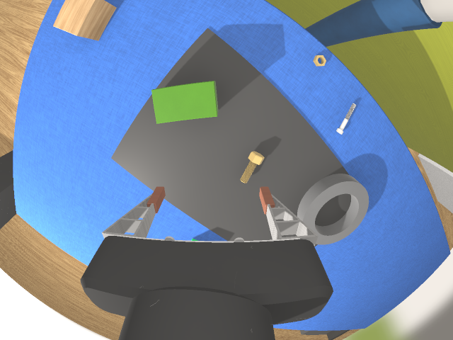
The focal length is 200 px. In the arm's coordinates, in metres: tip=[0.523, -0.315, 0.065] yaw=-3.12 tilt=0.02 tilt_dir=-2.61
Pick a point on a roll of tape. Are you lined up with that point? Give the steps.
Roll of tape: pixel (325, 193)
Going straight down, the gripper lands at: (214, 152)
Offset right in the picture ≈ 0.144 m
Offset up in the picture ≈ -0.048 m
Picture right, in the arm's axes = (cos(yaw), sin(yaw)) = (cos(-3.12), sin(-3.12)) = (-1.000, -0.022)
Picture up, in the arm's axes = (-sin(yaw), cos(yaw)) = (0.022, -1.000)
Move = offset right · picture right + offset up · picture up = 0.144 · (-1.000, -0.022) + (-0.048) · (0.022, -1.000) = (-0.145, 0.045) m
Target = tip + move = (0.523, -0.315) + (-0.145, 0.045) = (0.378, -0.270) m
Length of the move = √((-0.145)² + 0.045²) = 0.152 m
Lined up (within 0.02 m)? 0.152 ≥ 0.02, so no
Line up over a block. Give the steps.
Block: pixel (185, 102)
Going straight down, the gripper lands at: (214, 152)
Offset right in the picture ≈ -0.025 m
Offset up in the picture ≈ 0.065 m
Picture right, in the arm's axes = (cos(yaw), sin(yaw)) = (cos(-3.12), sin(-3.12)) = (-1.000, -0.022)
Picture up, in the arm's axes = (-sin(yaw), cos(yaw)) = (0.022, -1.000)
Move = offset right · picture right + offset up · picture up = -0.025 · (-1.000, -0.022) + 0.065 · (0.022, -1.000) = (0.026, -0.064) m
Target = tip + move = (0.523, -0.315) + (0.026, -0.064) = (0.549, -0.379) m
Length of the move = √(0.026² + (-0.064)²) = 0.069 m
Lined up before the move (within 0.02 m)? 0.069 ≥ 0.02, so no
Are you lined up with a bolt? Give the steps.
Bolt: pixel (251, 165)
Going straight down, the gripper lands at: (214, 152)
Offset right in the picture ≈ 0.043 m
Offset up in the picture ≈ -0.013 m
Picture right, in the arm's axes = (cos(yaw), sin(yaw)) = (cos(-3.12), sin(-3.12)) = (-1.000, -0.022)
Picture up, in the arm's axes = (-sin(yaw), cos(yaw)) = (0.022, -1.000)
Move = offset right · picture right + offset up · picture up = 0.043 · (-1.000, -0.022) + (-0.013) · (0.022, -1.000) = (-0.043, 0.012) m
Target = tip + move = (0.523, -0.315) + (-0.043, 0.012) = (0.480, -0.303) m
Length of the move = √((-0.043)² + 0.012²) = 0.045 m
Lined up (within 0.02 m)? 0.045 ≥ 0.02, so no
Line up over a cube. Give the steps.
Cube: pixel (85, 18)
Going straight down, the gripper lands at: (214, 152)
Offset right in the picture ≈ -0.132 m
Offset up in the picture ≈ 0.168 m
Picture right, in the arm's axes = (cos(yaw), sin(yaw)) = (cos(-3.12), sin(-3.12)) = (-1.000, -0.022)
Picture up, in the arm's axes = (-sin(yaw), cos(yaw)) = (0.022, -1.000)
Move = offset right · picture right + offset up · picture up = -0.132 · (-1.000, -0.022) + 0.168 · (0.022, -1.000) = (0.136, -0.165) m
Target = tip + move = (0.523, -0.315) + (0.136, -0.165) = (0.659, -0.480) m
Length of the move = √(0.136² + (-0.165)²) = 0.214 m
Lined up before the move (within 0.02 m)? 0.214 ≥ 0.02, so no
